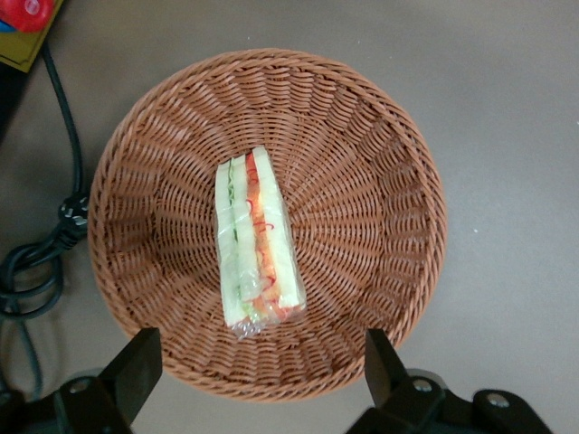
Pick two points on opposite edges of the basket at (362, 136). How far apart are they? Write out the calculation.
Real size ~ 28.9 cm
Edge pixels: (133, 106), (401, 342)
Apparent size = sqrt((401 - 133)**2 + (342 - 106)**2) = 357 px
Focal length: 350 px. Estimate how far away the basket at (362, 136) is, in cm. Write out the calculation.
Depth = focal length * real size / apparent size = 350 * 28.9 / 357 = 28.3 cm
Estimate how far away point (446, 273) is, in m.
0.348
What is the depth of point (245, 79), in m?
0.286
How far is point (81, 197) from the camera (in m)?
0.307
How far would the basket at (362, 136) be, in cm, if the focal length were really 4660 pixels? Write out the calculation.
Depth = focal length * real size / apparent size = 4660 * 28.9 / 357 = 377.2 cm
